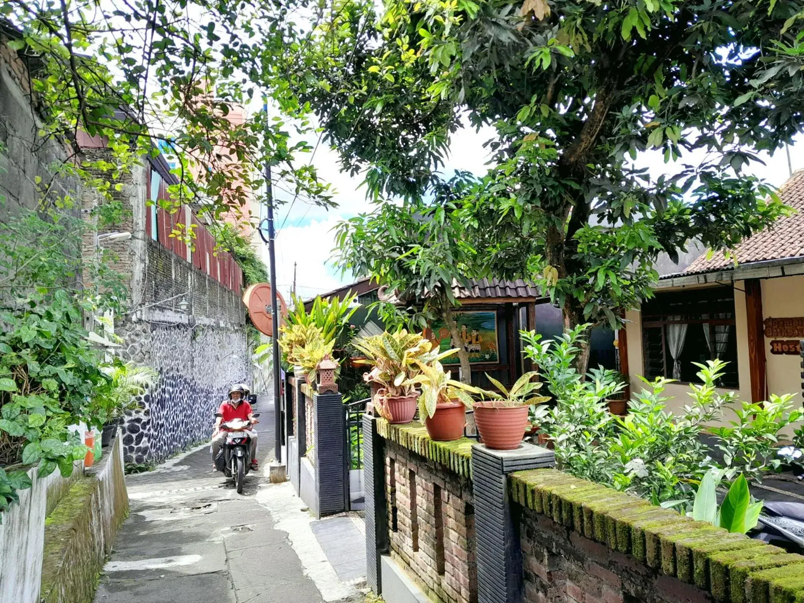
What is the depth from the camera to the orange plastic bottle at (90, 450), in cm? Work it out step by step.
Opposite edges: (89, 430), (89, 467)
Physical size across the view ≈ 41.0 cm
Size in pixels = 467 - 430 = 37 px
Focal length ≈ 600 px
Distance = focal length · physical size / size in pixels = 600 · 41.0 / 37 = 664.9 cm
